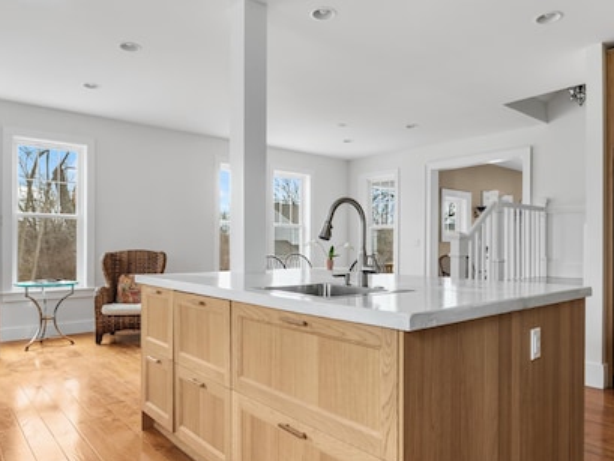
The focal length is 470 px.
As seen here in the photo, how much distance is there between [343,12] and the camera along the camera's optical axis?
3116 millimetres

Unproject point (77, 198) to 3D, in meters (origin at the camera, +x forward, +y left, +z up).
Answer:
(5.75, 2.69, 0.36)

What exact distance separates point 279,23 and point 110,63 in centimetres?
166

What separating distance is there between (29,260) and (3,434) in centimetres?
320

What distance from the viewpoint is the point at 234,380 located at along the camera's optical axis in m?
1.89

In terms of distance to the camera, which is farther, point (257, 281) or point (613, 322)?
point (613, 322)

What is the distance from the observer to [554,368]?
5.63ft

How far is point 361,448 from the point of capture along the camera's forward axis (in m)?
1.34

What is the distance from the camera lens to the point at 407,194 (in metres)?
7.53

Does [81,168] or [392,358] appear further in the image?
[81,168]

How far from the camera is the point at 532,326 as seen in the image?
161cm

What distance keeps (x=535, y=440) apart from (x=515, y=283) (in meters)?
0.67

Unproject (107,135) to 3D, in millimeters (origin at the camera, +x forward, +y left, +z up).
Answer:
(5884, 2389, 1130)

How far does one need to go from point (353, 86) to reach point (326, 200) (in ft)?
12.1

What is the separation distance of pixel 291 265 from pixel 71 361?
12.9ft

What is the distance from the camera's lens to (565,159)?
551 cm

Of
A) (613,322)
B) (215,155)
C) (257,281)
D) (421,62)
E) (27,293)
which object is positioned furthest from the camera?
(215,155)

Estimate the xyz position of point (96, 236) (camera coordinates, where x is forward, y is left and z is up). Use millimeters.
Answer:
(5763, 2480, -79)

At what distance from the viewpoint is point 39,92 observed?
16.1ft

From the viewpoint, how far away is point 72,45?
3724mm

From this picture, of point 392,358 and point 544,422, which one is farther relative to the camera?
point 544,422

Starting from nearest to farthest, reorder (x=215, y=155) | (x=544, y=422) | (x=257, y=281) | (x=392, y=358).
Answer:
(x=392, y=358) → (x=544, y=422) → (x=257, y=281) → (x=215, y=155)

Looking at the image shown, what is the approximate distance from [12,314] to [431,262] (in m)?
5.48
